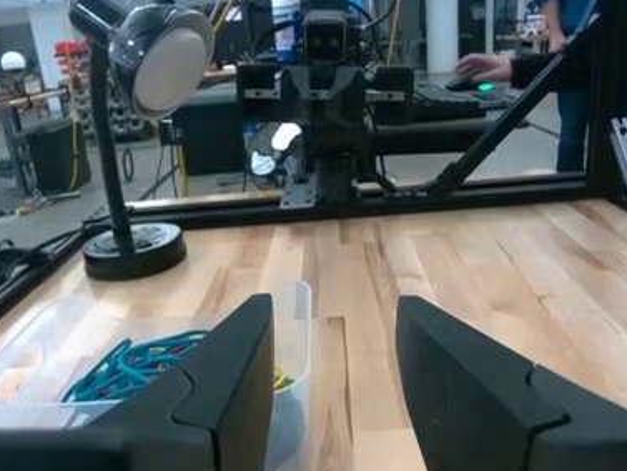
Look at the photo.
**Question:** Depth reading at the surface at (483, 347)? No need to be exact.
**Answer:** Maybe 0.08m.

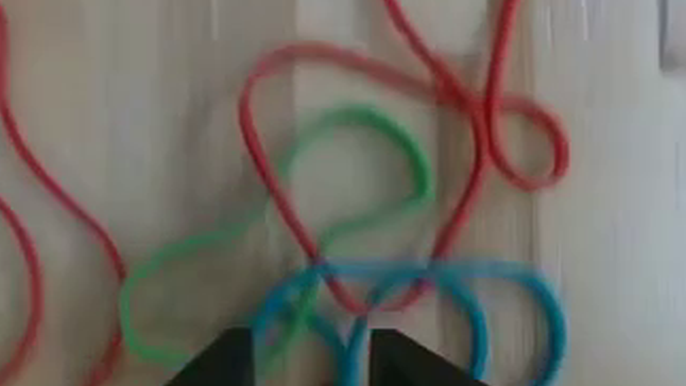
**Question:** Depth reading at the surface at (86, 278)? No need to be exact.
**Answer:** Maybe 0.13m.

